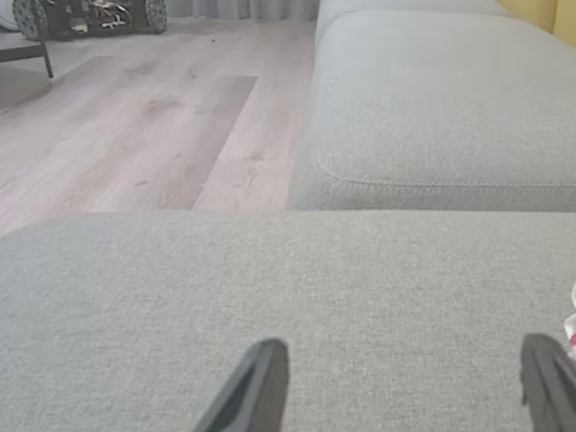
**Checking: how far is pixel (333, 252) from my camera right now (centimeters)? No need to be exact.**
41

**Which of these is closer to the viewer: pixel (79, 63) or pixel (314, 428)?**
pixel (314, 428)

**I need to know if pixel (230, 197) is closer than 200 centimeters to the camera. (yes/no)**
Yes.

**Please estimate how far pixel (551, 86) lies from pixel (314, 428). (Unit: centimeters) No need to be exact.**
74

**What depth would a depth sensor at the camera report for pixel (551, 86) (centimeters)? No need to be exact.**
83

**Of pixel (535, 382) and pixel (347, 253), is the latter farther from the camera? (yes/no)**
Yes.

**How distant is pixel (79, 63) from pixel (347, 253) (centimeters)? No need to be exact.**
250

